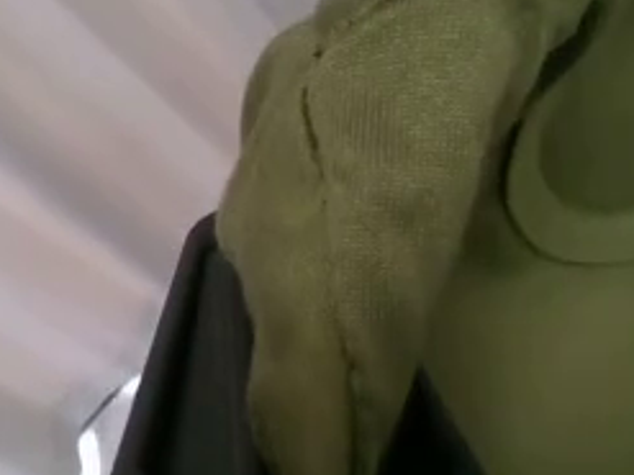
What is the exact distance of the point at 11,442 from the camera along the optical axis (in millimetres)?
1355

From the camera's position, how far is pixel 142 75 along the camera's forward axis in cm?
122.4

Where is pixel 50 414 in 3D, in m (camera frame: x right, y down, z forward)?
(-0.485, 0.324, 1.451)

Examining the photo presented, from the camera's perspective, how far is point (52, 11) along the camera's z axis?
1.097 meters

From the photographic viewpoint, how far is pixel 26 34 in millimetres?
1095

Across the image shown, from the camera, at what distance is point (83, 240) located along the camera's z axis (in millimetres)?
1289

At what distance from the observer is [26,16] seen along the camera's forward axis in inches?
42.59

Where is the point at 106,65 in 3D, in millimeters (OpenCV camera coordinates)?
(-307, -252, 1183)

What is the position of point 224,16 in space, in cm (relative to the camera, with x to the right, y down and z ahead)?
(-14.2, -33.7, 126.1)

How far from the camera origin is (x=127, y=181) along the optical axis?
1311mm

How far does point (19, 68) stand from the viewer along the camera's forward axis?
1.114 meters

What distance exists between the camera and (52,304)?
1329mm
